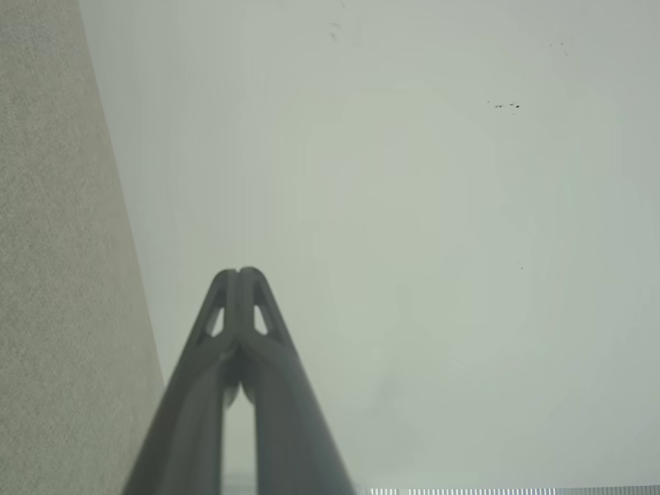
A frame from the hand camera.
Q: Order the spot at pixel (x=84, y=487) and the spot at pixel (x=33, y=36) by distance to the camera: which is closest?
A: The spot at pixel (x=33, y=36)
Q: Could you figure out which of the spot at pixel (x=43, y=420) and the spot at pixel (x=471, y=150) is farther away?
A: The spot at pixel (x=471, y=150)
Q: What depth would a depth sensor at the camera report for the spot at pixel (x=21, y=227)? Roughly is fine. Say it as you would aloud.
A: Nineteen centimetres
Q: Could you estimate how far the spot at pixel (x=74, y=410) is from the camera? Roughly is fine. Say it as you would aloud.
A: Twenty-five centimetres
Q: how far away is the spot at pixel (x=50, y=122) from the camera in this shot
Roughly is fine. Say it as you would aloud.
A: Twenty-two centimetres
